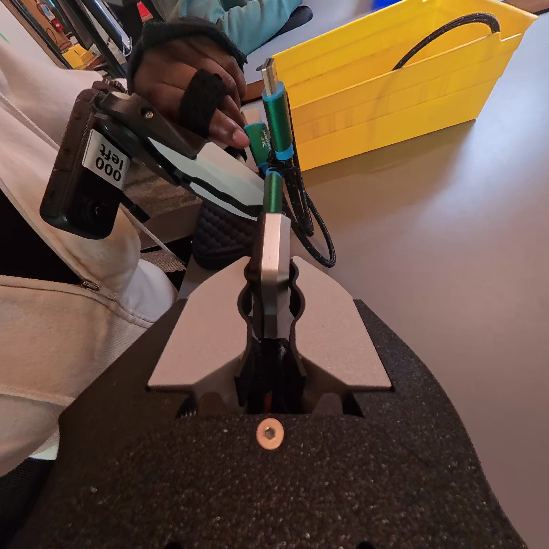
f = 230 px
1. What is the range offset of the yellow bin seen at x=386, y=89 behind the black HDMI switch seen at x=273, y=252? Use a full sentence.
The depth of the yellow bin seen at x=386, y=89 minus the depth of the black HDMI switch seen at x=273, y=252 comes out to 178 millimetres.
2. what depth is pixel x=165, y=120 at
Use a full sentence.
From the lens, pixel x=165, y=120 is about 136 millimetres away.
3. Between the yellow bin seen at x=386, y=89 and the grey table seen at x=431, y=238, what's the distance? Reply in plain English.
Straight-line distance, the yellow bin seen at x=386, y=89 to the grey table seen at x=431, y=238: 192 millimetres.
